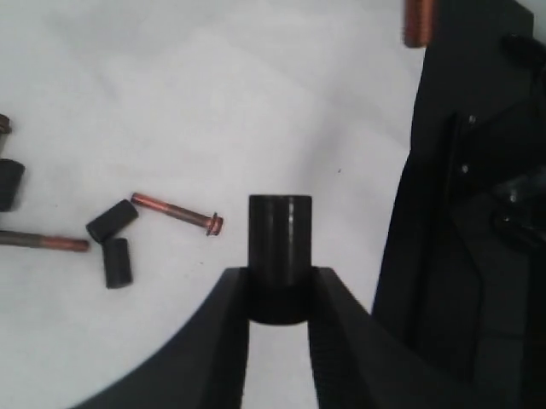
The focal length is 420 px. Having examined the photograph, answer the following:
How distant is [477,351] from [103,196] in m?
0.36

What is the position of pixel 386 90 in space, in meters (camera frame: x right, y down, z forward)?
(0.125, -0.106, 0.466)

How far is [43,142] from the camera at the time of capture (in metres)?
0.32

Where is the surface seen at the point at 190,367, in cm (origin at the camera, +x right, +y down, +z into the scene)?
(-1.4, 3.0, 7.0)

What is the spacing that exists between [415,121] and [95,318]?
1.208 ft

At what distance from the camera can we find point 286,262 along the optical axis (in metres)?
0.11

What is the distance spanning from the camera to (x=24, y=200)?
298 mm

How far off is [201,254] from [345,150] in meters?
0.18

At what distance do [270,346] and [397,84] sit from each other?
314 millimetres

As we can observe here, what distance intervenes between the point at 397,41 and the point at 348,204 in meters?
0.23

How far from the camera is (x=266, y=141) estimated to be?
15.27 inches

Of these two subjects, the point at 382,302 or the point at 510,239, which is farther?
the point at 510,239

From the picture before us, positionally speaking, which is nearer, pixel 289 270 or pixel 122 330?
pixel 289 270

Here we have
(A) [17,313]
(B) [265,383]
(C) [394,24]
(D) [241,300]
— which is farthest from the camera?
(C) [394,24]

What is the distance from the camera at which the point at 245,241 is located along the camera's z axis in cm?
34.8

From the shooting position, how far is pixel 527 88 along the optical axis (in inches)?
22.38

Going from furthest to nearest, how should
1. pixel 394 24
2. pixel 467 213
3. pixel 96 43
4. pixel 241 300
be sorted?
pixel 394 24, pixel 467 213, pixel 96 43, pixel 241 300

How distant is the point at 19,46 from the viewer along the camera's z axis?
1.090 ft

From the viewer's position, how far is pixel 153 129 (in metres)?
0.35

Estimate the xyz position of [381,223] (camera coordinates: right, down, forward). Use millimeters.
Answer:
(104, 36, 406)

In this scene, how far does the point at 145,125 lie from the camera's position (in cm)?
34.9

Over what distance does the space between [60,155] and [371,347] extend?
0.30 m

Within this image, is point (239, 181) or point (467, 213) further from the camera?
point (467, 213)
